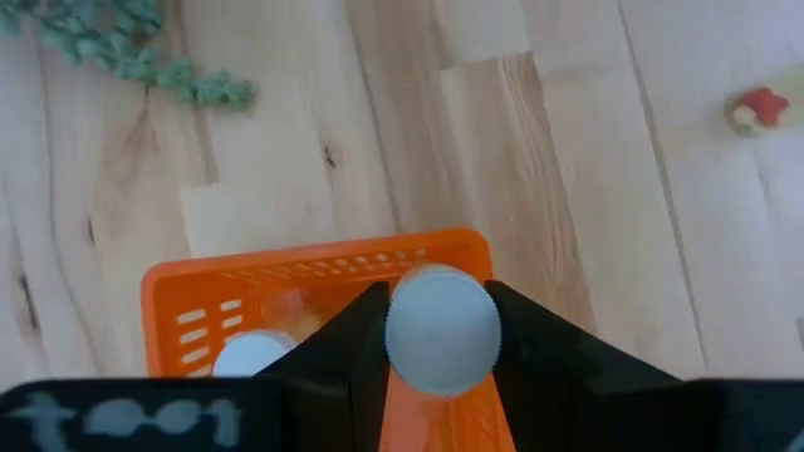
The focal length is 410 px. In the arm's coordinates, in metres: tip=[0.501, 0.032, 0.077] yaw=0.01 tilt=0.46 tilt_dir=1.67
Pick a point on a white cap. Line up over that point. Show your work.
White cap: pixel (442, 329)
Spot straight below the gripper: (442, 301)
Offset right in the picture ≈ -0.001 m
Offset up in the picture ≈ -0.004 m
Picture right, in the arm's axes = (cos(yaw), sin(yaw)) = (cos(0.01), sin(0.01)) = (1.000, 0.010)
Picture up, in the arm's axes = (-sin(yaw), cos(yaw)) = (-0.010, 1.000)
Move = offset right × picture right + offset up × picture up = -0.001 × (1.000, 0.010) + (-0.004) × (-0.010, 1.000) = (-0.001, -0.004) m
Target = tip + move = (0.501, 0.032) + (-0.001, -0.004) = (0.500, 0.028) m
Length of the move = √((-0.001)² + (-0.004)²) = 0.004 m
Lined up before moving (within 0.02 m)? 0.004 < 0.02, so yes
